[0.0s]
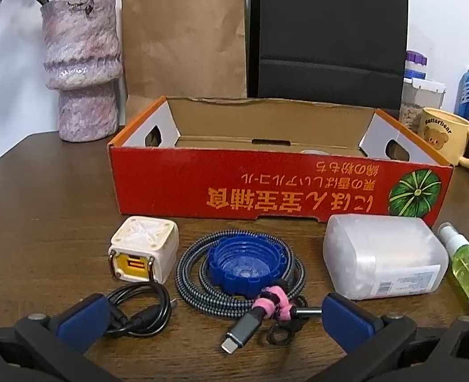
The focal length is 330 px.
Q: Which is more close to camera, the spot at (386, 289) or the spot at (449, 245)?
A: spot at (386, 289)
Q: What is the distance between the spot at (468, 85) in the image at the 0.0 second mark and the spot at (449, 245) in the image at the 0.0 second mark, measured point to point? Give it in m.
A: 0.571
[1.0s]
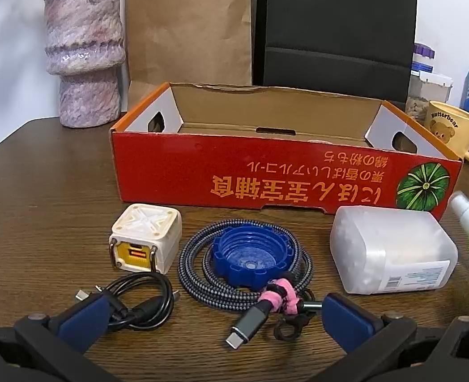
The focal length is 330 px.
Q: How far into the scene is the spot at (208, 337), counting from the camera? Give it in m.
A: 0.181
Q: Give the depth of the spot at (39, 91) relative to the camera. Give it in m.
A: 0.566
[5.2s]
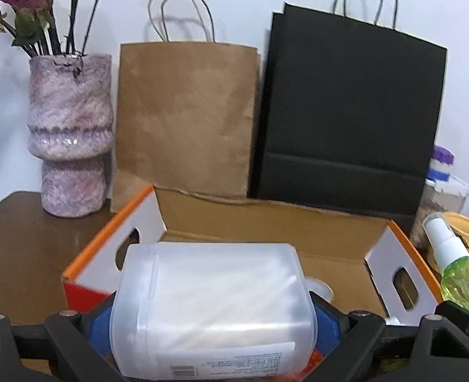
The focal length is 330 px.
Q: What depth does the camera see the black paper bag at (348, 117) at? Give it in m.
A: 0.424
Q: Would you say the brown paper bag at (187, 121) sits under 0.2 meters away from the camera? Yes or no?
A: no
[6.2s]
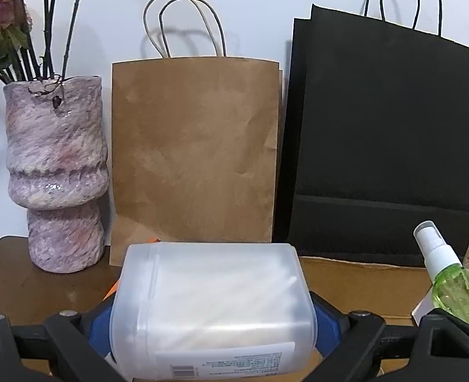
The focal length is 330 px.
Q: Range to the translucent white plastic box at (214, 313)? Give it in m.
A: 0.118
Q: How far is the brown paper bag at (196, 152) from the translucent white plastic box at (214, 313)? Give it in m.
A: 0.280
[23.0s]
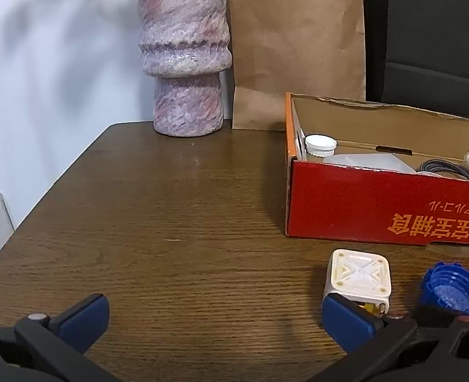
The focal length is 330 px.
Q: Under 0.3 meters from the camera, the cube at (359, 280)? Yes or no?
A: yes
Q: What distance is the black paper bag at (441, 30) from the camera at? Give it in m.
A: 0.388
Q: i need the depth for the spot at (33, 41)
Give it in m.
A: 0.509
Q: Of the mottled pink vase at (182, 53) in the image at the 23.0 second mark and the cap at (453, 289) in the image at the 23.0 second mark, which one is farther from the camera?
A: mottled pink vase
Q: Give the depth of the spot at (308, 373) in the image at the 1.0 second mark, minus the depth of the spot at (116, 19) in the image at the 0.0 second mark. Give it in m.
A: -0.358
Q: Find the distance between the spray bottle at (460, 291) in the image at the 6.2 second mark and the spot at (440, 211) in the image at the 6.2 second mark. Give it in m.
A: 0.235
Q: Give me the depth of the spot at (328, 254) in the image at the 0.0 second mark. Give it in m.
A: 0.248
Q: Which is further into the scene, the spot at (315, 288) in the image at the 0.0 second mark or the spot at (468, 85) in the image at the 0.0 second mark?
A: spot at (468, 85) in the image at the 0.0 second mark
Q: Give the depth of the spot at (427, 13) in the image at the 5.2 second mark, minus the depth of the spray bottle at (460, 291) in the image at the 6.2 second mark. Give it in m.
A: 0.316
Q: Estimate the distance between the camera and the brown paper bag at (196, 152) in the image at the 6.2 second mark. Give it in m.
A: 0.381
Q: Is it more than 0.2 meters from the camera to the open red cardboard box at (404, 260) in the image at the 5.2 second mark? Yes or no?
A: yes
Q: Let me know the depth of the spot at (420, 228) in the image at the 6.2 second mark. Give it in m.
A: 0.203
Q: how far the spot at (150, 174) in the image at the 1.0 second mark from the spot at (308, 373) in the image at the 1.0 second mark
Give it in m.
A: 0.206
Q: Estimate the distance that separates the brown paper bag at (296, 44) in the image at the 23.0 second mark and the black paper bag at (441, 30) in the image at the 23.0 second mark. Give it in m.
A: 0.231
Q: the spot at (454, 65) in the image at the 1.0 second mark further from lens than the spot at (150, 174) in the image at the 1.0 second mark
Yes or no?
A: yes
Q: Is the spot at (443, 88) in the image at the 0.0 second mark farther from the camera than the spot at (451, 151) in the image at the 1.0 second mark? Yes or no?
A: yes
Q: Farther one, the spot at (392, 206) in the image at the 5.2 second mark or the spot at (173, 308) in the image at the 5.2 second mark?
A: spot at (392, 206) in the image at the 5.2 second mark
